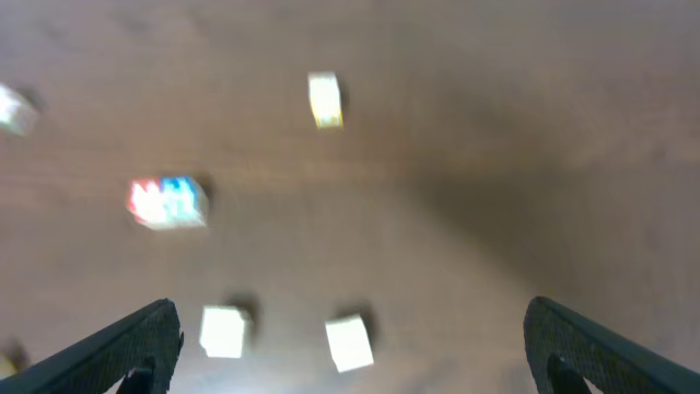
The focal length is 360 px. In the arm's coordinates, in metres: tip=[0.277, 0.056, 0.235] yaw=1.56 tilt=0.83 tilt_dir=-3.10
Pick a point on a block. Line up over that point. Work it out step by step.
Block: pixel (346, 332)
Where the gripper would land: (362, 337)
Gap right in the image ≈ -0.013 m
Gap up in the image ≈ 0.004 m
Image right, in the arm's axes = (cos(yaw), sin(yaw)) = (cos(1.56), sin(1.56)) = (0.011, 1.000)
Image up, in the arm's axes = (-sin(yaw), cos(yaw)) = (-1.000, 0.011)
Move = gap right × image right + gap up × image up = -0.013 × (0.011, 1.000) + 0.004 × (-1.000, 0.011) = (-0.004, -0.013) m
Goal = tip + move = (0.277, 0.056) + (-0.004, -0.013) = (0.273, 0.043) m
Length of the move = √((-0.004)² + (-0.013)²) = 0.014 m
Already lined up (within 0.02 m)? 0.014 < 0.02, so yes
